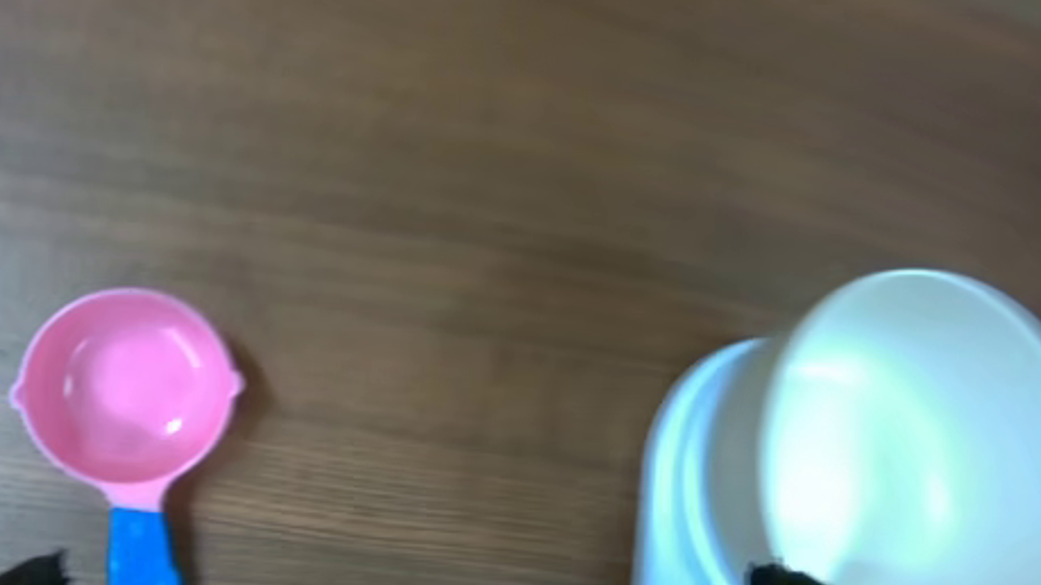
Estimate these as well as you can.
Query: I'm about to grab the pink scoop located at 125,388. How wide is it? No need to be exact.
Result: Approx. 7cm.
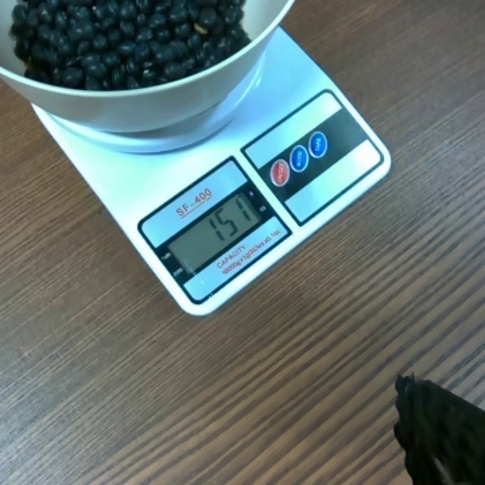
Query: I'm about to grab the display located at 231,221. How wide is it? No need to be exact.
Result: Approx. 2cm.
